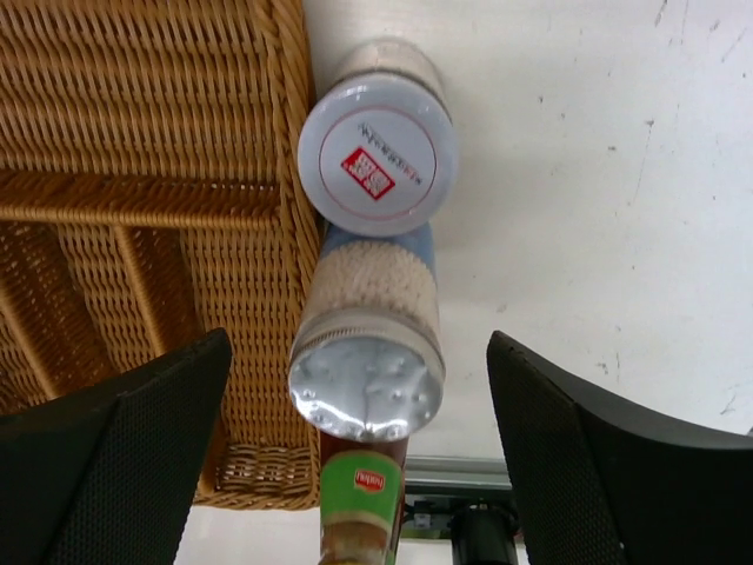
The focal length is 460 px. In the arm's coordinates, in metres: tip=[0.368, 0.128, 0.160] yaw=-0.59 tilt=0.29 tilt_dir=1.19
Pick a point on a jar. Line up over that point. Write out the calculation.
Jar: at (378, 146)
Going straight down, the gripper lands at: (361, 312)
Error right in the image ≈ 0.002 m
Error up in the image ≈ 0.046 m
Image right, in the arm's axes = (cos(yaw), sin(yaw)) = (cos(-0.59), sin(-0.59)) = (0.831, -0.556)
Image up, in the arm's axes = (-sin(yaw), cos(yaw)) = (0.556, 0.831)
Move = error right × image right + error up × image up = 0.002 × (0.831, -0.556) + 0.046 × (0.556, 0.831) = (0.027, 0.037) m
Target = tip + move = (0.368, 0.128) + (0.027, 0.037) = (0.395, 0.165) m
Length of the move = √(0.027² + 0.037²) = 0.046 m
Lined up to begin with (within 0.02 m)? 0.046 ≥ 0.02, so no
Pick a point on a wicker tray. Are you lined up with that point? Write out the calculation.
Wicker tray: at (158, 224)
Going straight down, the gripper lands at: (361, 312)
Error right in the image ≈ -0.111 m
Error up in the image ≈ -0.007 m (measured parallel to the ground, though from here the point appears above the landing spot)
Image right, in the arm's axes = (cos(yaw), sin(yaw)) = (cos(-0.59), sin(-0.59)) = (0.831, -0.556)
Image up, in the arm's axes = (-sin(yaw), cos(yaw)) = (0.556, 0.831)
Move = error right × image right + error up × image up = -0.111 × (0.831, -0.556) + (-0.007) × (0.556, 0.831) = (-0.096, 0.056) m
Target = tip + move = (0.368, 0.128) + (-0.096, 0.056) = (0.272, 0.184) m
Length of the move = √((-0.096)² + 0.056²) = 0.111 m
Lined up (within 0.02 m)? 0.111 ≥ 0.02, so no
